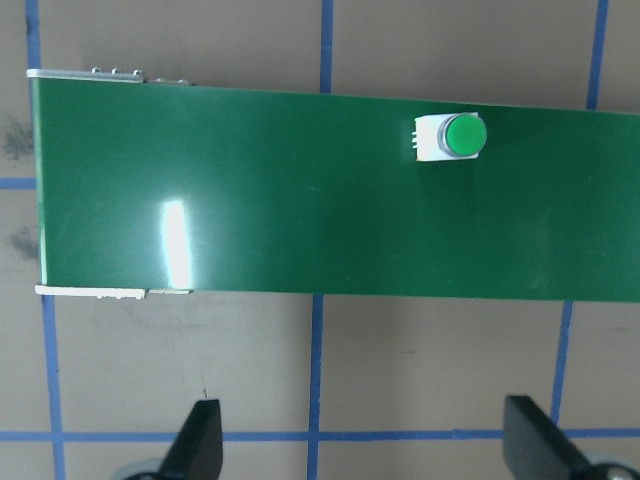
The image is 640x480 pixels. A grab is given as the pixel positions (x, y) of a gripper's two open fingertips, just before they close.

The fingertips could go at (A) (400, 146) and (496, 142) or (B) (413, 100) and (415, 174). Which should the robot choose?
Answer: A

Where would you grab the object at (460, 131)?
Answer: [[396, 146], [499, 129]]

